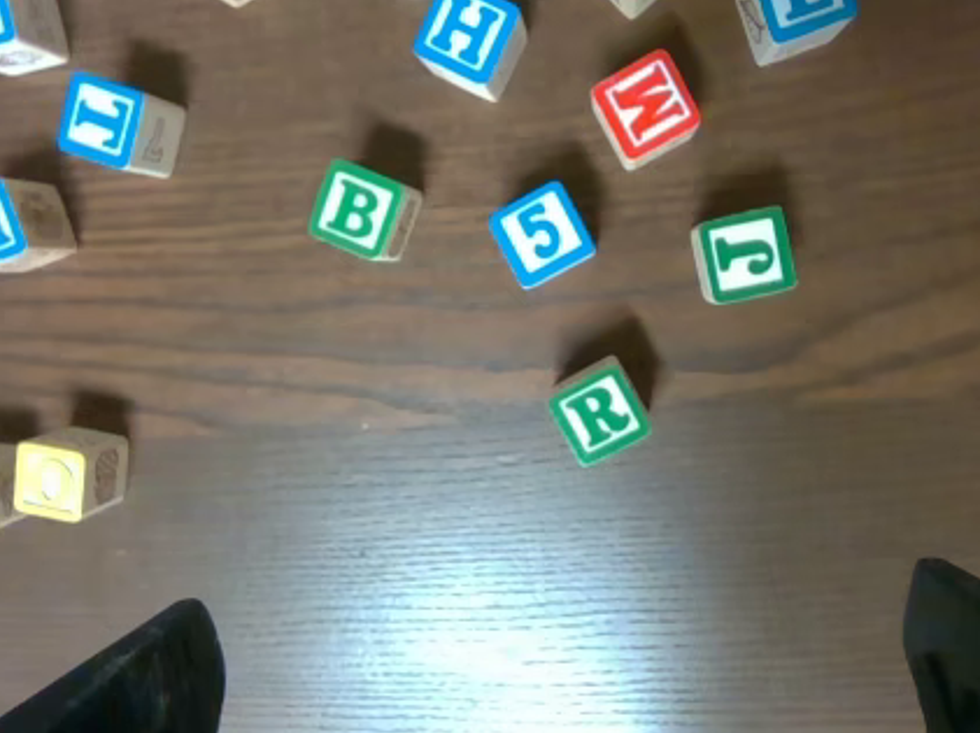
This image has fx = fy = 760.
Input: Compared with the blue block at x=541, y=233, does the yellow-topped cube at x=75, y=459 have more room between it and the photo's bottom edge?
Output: no
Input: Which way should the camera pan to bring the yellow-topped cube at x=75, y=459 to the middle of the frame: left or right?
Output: left
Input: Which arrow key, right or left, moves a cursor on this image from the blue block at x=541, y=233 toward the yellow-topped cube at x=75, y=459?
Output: left
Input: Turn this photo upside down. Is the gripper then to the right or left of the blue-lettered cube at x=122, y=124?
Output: left
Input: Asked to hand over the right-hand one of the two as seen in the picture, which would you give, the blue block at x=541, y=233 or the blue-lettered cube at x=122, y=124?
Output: the blue block
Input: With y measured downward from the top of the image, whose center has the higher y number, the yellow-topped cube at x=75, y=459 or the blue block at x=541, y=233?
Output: the yellow-topped cube
